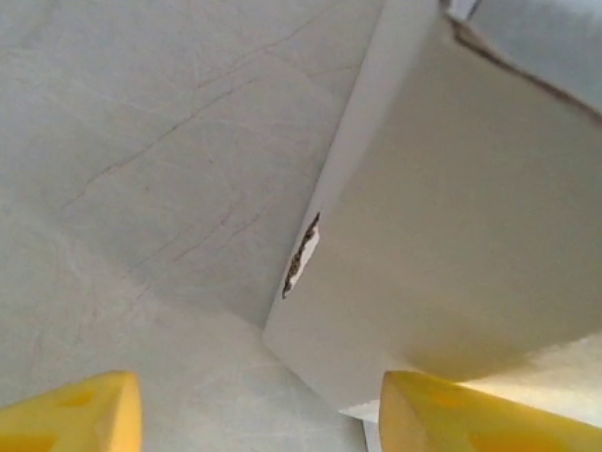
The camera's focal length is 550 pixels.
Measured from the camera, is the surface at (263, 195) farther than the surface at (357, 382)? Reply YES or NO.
YES
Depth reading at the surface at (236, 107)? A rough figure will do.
The depth is 17cm.
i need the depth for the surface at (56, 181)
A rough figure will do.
Roughly 14cm from the viewpoint.
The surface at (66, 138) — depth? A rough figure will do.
Depth: 15cm.
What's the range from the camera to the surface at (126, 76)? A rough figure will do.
Estimated at 16cm.
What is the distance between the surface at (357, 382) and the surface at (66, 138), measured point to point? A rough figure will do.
I'd say 10cm.
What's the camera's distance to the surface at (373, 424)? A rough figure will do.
It's about 16cm away.
